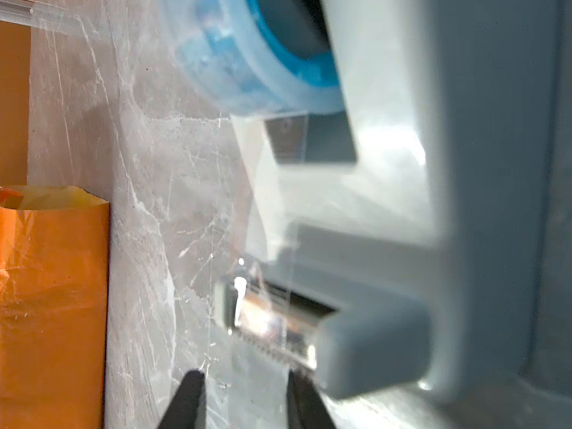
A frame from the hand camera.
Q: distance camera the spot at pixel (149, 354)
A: Maybe 9.2 in.
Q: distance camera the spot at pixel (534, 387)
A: Maybe 3.2 in.
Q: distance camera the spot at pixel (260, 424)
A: Maybe 5.9 in.
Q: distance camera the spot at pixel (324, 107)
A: Maybe 2.6 in.
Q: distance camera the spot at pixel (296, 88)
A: Maybe 2.4 in.
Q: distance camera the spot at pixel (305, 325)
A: Maybe 2.6 in.
